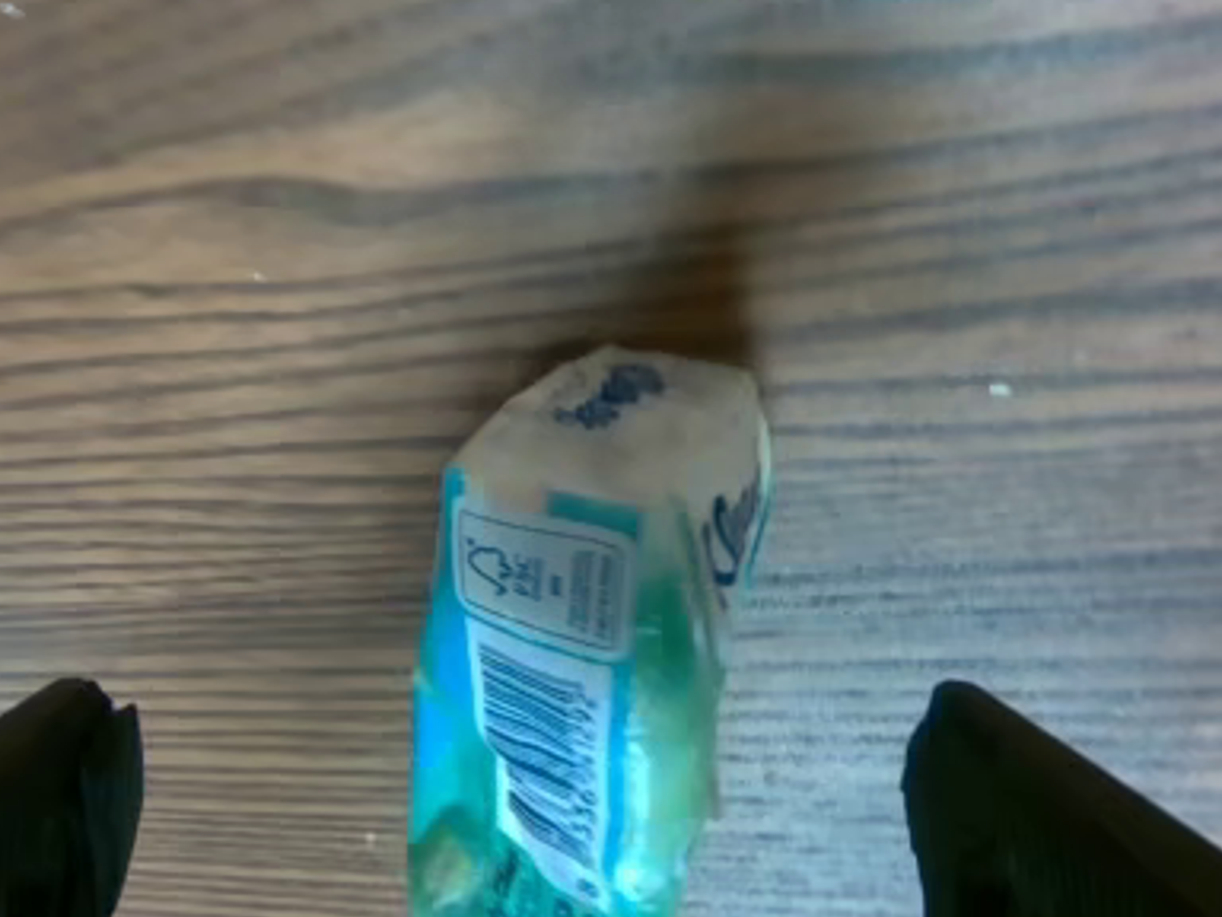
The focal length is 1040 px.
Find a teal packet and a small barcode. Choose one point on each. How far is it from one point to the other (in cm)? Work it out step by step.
Teal packet: pixel (606, 485), depth ≈ 10.4 cm
Small barcode: pixel (536, 708), depth ≈ 10.7 cm
Offset in the image plane ≈ 2.4 cm
Depth offset = 10.7 − 10.4 = 0.3 cm
Straight-line distance = √(offset in the image plane² + depth offset²) = √(2.4² + 0.3²) = 2.4 cm
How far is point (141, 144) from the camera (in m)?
0.155
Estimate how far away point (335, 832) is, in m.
0.179
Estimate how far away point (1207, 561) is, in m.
0.131
